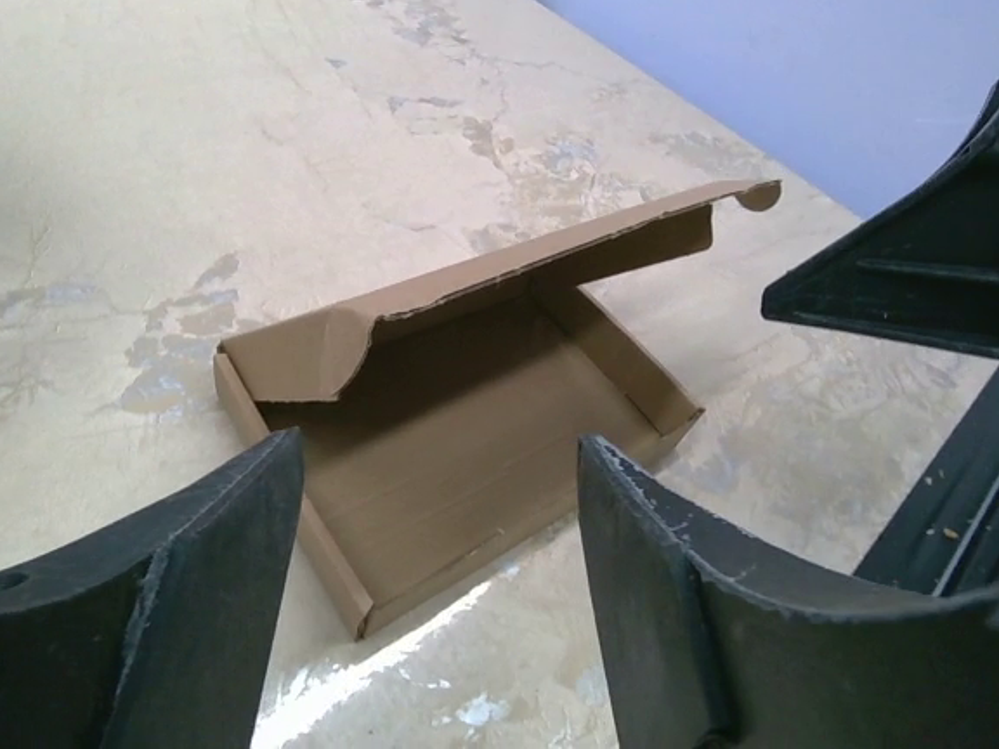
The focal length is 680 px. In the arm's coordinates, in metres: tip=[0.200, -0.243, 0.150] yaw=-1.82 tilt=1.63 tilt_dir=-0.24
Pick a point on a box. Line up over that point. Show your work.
Box: pixel (465, 394)
Spot straight below the gripper: (363, 680)
Error right in the picture ≈ 0.038 m
Error up in the picture ≈ 0.144 m
Picture right, in the arm's axes = (cos(yaw), sin(yaw)) = (cos(-1.82), sin(-1.82)) = (-0.247, -0.969)
Picture up, in the arm's axes = (-sin(yaw), cos(yaw)) = (0.969, -0.247)
Move = error right · picture right + error up · picture up = 0.038 · (-0.247, -0.969) + 0.144 · (0.969, -0.247) = (0.130, -0.072) m
New position = tip + move = (0.200, -0.243) + (0.130, -0.072) = (0.330, -0.315) m
Distance to move = √(0.130² + (-0.072)²) = 0.149 m
Lined up before moving (within 0.02 m)? 0.149 ≥ 0.02, so no
